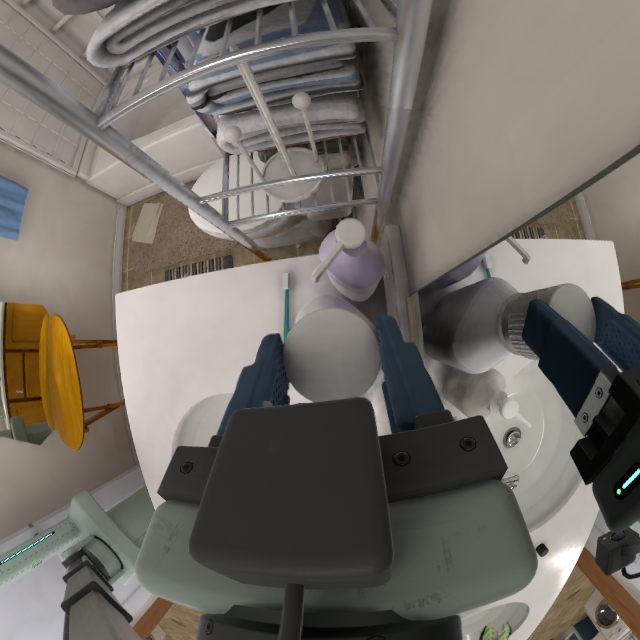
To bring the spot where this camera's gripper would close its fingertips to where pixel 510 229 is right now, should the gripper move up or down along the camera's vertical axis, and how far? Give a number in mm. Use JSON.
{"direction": "up", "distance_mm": 53}

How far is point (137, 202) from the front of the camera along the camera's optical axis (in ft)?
4.907

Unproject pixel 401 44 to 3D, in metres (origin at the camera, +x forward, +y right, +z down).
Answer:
(0.089, 0.043, -0.146)

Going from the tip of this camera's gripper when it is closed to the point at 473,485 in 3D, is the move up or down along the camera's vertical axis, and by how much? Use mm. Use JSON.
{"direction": "down", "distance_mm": 24}

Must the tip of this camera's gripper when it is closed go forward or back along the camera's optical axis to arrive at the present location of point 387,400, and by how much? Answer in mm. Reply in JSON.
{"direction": "back", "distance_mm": 35}

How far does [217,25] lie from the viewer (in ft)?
0.592

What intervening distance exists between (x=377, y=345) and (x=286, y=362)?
0.164 ft

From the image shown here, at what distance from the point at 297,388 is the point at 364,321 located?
51 millimetres

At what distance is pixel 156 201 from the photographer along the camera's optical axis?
57.41 inches

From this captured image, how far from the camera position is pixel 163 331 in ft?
1.535

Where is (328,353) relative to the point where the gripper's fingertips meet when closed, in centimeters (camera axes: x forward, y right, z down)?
(-1.1, -0.2, 0.3)

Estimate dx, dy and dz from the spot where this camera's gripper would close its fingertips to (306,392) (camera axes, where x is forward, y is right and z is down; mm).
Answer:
(-10, -14, 25)

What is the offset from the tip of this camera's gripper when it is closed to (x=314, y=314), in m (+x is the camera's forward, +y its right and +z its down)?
(-0.009, -0.009, -0.018)

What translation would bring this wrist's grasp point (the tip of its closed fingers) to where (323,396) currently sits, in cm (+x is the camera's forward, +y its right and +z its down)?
(-1.1, -0.5, 2.7)

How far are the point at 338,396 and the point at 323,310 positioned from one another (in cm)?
4.7

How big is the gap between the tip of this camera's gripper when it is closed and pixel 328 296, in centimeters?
12.2

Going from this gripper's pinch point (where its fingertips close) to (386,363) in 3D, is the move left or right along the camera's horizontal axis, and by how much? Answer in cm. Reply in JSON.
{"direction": "right", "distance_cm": 2.1}

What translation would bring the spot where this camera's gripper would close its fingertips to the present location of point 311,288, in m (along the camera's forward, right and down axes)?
(0.276, -0.020, -0.064)

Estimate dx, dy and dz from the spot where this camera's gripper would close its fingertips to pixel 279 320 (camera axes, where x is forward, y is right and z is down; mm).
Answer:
(281, -71, -14)

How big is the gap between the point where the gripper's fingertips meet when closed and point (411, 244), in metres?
0.179
